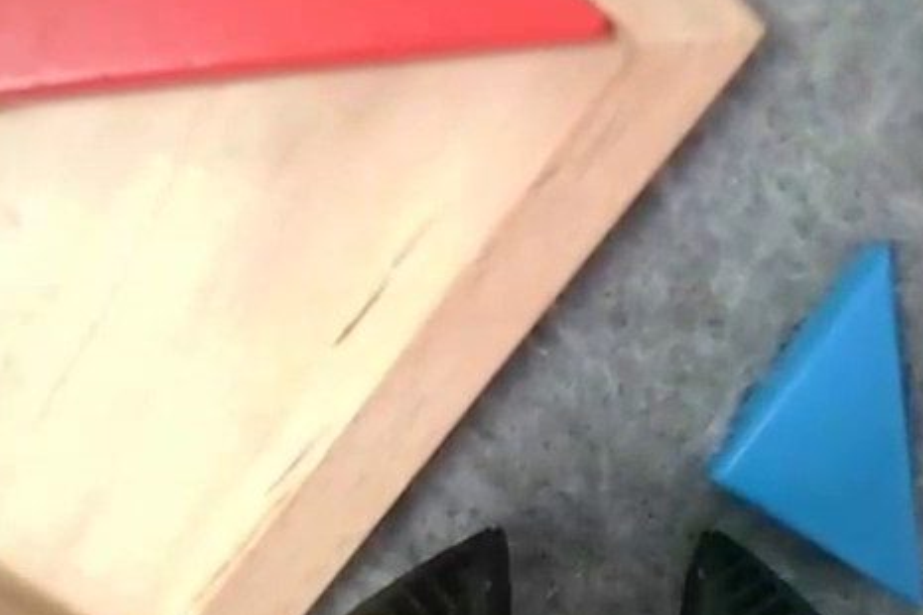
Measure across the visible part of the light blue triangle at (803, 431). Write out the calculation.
Physical size ≈ 2.2 cm
Edges: (722, 439), (906, 422)
Size in the image = √((906 - 722)² + (439 - 422)²) = 185 px
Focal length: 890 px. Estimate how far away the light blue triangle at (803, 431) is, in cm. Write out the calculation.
Distance from the camera = focal length × physical size / size in the image = 890 × 2.2 / 185 = 10.6 cm
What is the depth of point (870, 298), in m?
0.105
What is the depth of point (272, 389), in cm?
10.9
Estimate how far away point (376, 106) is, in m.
0.102
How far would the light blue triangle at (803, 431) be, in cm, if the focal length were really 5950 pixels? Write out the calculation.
Distance from the camera = focal length × physical size / size in the image = 5950 × 2.2 / 185 = 70.8 cm
